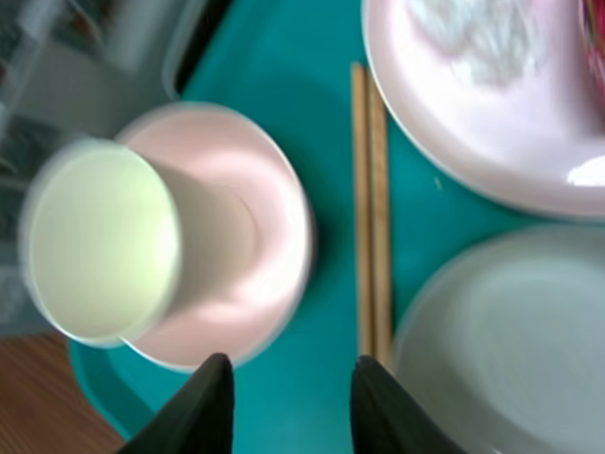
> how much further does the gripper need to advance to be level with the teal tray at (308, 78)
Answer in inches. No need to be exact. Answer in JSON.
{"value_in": 7}
